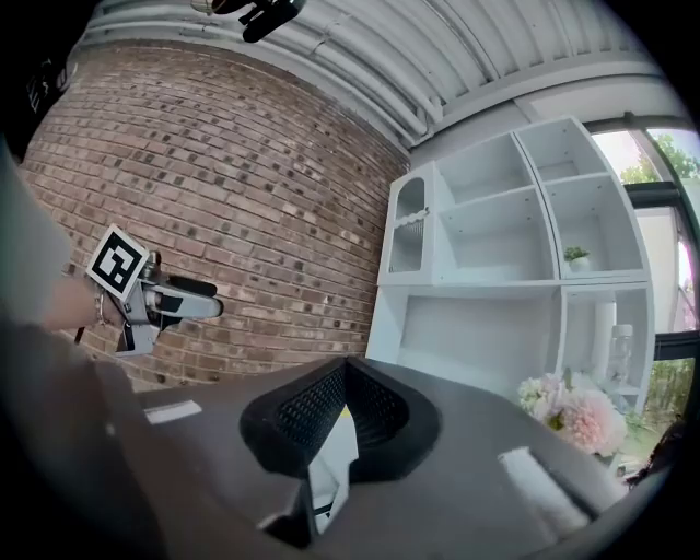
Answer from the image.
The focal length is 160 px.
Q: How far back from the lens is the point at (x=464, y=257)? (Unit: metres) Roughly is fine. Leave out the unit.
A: 0.71
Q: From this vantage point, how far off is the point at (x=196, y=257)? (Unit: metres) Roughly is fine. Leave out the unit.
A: 0.48
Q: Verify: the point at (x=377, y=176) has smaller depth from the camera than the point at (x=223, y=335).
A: nope
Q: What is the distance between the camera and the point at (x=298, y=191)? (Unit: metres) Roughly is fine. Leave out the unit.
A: 0.72
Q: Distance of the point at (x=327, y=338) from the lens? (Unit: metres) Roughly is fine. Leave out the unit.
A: 0.79
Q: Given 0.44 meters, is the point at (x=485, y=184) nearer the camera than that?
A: nope
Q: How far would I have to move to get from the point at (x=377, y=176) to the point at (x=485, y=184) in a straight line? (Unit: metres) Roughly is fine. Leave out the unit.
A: 0.68
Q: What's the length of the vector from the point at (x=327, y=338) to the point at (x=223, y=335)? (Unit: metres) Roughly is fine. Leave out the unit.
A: 0.46
